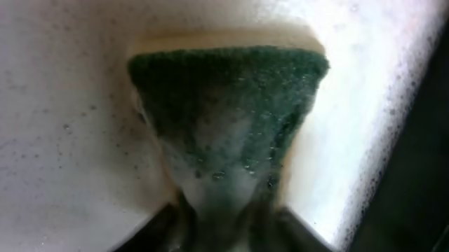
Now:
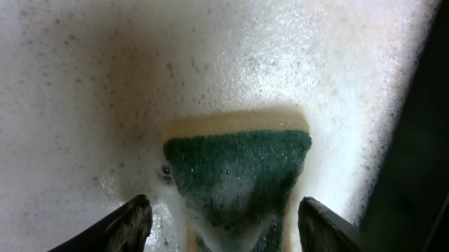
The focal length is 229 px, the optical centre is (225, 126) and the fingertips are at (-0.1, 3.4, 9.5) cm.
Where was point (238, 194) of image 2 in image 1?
[230, 132]
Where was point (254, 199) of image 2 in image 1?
[250, 141]
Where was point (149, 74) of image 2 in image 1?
out of view
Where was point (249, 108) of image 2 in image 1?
[244, 26]
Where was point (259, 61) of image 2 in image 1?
out of view
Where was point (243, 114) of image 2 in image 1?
[236, 31]
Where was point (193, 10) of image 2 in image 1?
out of view
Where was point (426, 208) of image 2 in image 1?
out of view
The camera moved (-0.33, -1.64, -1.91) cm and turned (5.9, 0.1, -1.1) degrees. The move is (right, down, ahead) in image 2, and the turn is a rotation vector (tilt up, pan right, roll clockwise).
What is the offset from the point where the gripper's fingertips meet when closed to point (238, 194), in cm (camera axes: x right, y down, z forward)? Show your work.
Match in image 1: (230, 132)
Lens distortion: small
Corrected for the turn = (230, 132) rotated by (-5.9, -0.1, 1.1) degrees = (229, 156)
Disparity in y = 156 - 194 = -38 px
Pixels from centre = 156 - 126 = 30 px
Depth = (focal length * move down - pixels from centre * move ahead) / disparity = (229 * (-1.64) - 30 * (-1.91)) / (-38) = (-375.56 - (-57.3)) / (-38) = -318.26 / (-38) = 8.4 cm
Right of the camera = (x - centre x) * depth / focal length = (238 - 225) * 8.4 / 229 = 0.5 cm
Down from the camera = (y - centre y) * depth / focal length = (194 - 126) * 8.4 / 229 = 2.5 cm
Offset = (right, down, depth) - fingertips = (0.5, 2.5, 8.4) - (-0.1, 3.4, 9.5) = (0.6, -0.9, -1.1) cm
If I closed now, would that point be between the fingertips? maybe
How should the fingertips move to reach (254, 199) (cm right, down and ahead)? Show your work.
Match in image 1: (250, 141)
Lens distortion: small
Corrected for the turn = (250, 141) rotated by (-5.9, -0.1, 1.1) degrees = (249, 165)
Disparity in y = 165 - 199 = -34 px
Pixels from centre = 165 - 126 = 39 px
Depth = (focal length * move down - pixels from centre * move ahead) / disparity = (229 * (-1.64) - 39 * (-1.91)) / (-34) = (-375.56 - (-74.49)) / (-34) = -301.07 / (-34) = 8.9 cm
Right of the camera = (x - centre x) * depth / focal length = (254 - 225) * 8.9 / 229 = 1.1 cm
Down from the camera = (y - centre y) * depth / focal length = (199 - 126) * 8.9 / 229 = 2.8 cm
Offset = (right, down, depth) - fingertips = (1.1, 2.8, 8.9) - (-0.1, 3.4, 9.5) = (1.2, -0.6, -0.6) cm
If I closed now, would that point be between the fingertips? yes
